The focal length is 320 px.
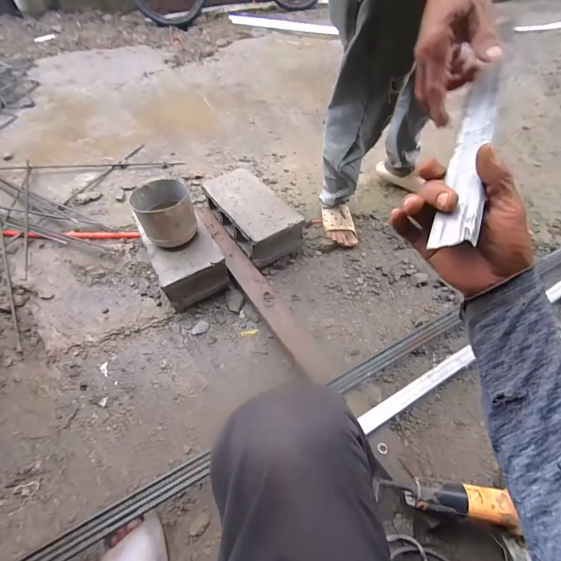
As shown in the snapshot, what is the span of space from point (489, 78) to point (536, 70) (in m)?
1.91

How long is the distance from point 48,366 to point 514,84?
7.474 feet

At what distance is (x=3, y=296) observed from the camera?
1.06 m

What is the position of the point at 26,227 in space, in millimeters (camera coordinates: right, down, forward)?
(-932, -196, 1190)

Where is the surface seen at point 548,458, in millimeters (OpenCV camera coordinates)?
(224, 149, 271)

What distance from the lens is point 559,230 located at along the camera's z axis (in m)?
1.12

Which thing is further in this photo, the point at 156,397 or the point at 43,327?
the point at 43,327

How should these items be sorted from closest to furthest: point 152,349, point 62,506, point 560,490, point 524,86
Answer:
1. point 560,490
2. point 62,506
3. point 152,349
4. point 524,86

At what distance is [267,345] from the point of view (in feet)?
3.07

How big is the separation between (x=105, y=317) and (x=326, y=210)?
2.630 feet

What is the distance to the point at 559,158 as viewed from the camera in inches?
53.24

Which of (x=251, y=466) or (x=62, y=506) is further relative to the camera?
(x=62, y=506)

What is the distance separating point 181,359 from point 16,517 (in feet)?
1.50

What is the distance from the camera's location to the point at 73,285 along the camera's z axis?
3.518ft

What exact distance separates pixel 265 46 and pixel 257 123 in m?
0.75

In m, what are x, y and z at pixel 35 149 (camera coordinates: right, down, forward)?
(-1.151, -0.613, 1.525)

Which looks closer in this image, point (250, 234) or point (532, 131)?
point (250, 234)

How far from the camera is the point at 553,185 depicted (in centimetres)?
126.2

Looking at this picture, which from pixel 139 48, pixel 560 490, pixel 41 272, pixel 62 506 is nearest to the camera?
pixel 560 490

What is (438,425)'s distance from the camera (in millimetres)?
782

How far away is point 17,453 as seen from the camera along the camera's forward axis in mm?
764

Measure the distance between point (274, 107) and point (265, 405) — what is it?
5.739 ft

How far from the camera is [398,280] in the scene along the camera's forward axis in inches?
41.76
